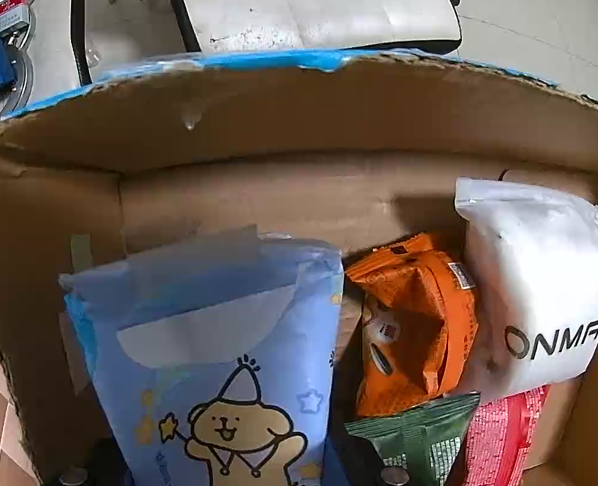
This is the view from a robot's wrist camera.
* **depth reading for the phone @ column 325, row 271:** no phone in view
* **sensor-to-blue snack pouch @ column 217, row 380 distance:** 7.8cm
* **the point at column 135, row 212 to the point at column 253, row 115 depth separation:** 6.1cm
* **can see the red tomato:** no
